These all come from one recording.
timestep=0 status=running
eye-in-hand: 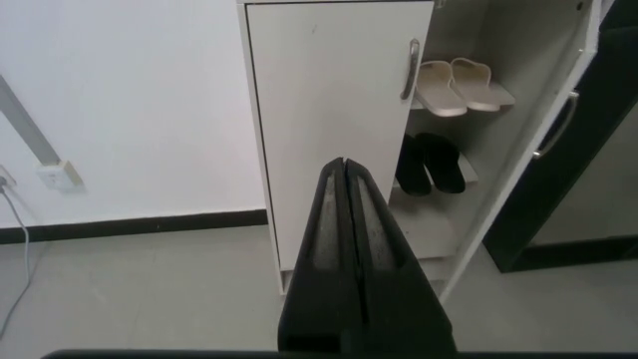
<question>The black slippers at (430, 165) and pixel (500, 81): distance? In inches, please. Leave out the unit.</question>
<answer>10.2</answer>
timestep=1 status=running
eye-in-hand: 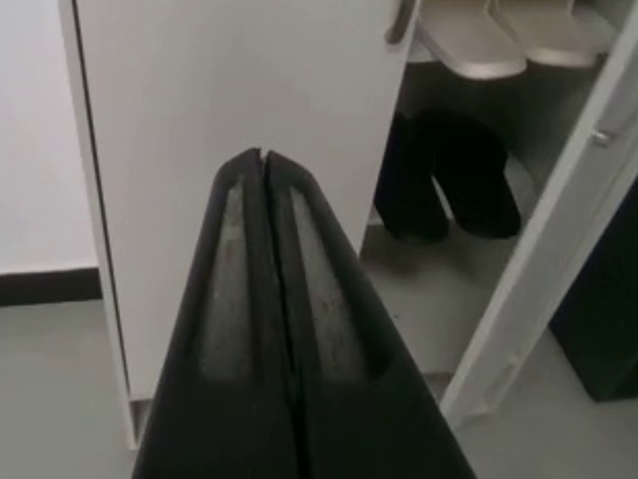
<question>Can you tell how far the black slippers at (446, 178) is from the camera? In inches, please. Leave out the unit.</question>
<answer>35.9</answer>
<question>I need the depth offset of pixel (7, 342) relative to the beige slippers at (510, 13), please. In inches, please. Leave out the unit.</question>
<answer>14.1</answer>
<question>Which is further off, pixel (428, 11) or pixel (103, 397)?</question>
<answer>pixel (103, 397)</answer>
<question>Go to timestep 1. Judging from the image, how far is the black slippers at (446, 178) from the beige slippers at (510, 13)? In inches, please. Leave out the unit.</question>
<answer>9.5</answer>
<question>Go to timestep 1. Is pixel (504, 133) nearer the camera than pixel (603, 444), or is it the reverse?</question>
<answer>pixel (504, 133)</answer>
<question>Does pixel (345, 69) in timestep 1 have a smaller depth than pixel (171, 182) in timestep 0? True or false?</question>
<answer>True.</answer>
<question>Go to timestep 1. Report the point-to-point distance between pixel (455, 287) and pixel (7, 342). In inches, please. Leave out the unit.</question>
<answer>29.3</answer>
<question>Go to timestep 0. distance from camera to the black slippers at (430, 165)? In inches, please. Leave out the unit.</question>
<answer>35.0</answer>
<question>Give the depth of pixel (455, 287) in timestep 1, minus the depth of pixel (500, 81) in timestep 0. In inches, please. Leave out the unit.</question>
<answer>14.2</answer>
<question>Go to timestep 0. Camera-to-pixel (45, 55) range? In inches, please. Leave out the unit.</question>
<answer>30.3</answer>
